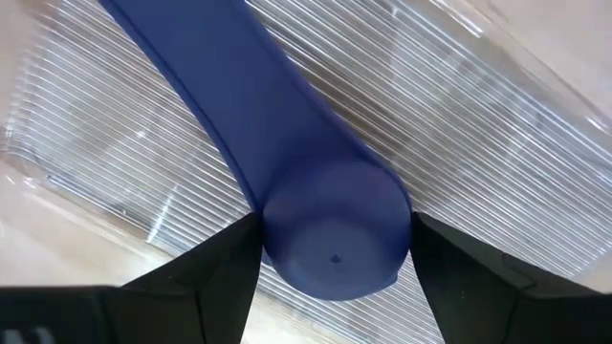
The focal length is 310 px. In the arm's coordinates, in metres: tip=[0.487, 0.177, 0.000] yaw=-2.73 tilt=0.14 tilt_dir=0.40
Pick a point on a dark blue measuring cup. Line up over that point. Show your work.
Dark blue measuring cup: at (330, 239)
Going straight down, the gripper lands at: (340, 226)
Gap right in the picture: about -0.003 m
Gap up in the picture: about 0.003 m
Picture right, in the arm's axes = (cos(yaw), sin(yaw)) = (cos(-2.73), sin(-2.73)) = (-0.916, -0.400)
Picture up, in the arm's axes = (-sin(yaw), cos(yaw)) = (0.400, -0.916)
Move = gap right * picture right + gap up * picture up = -0.003 * (-0.916, -0.400) + 0.003 * (0.400, -0.916) = (0.004, -0.002) m
New position = tip + move = (0.487, 0.177) + (0.004, -0.002) = (0.491, 0.175) m
Distance to move = sqrt(0.004^2 + (-0.002)^2) = 0.004 m
Lined up already (within 0.02 m)? 0.004 < 0.02, so yes
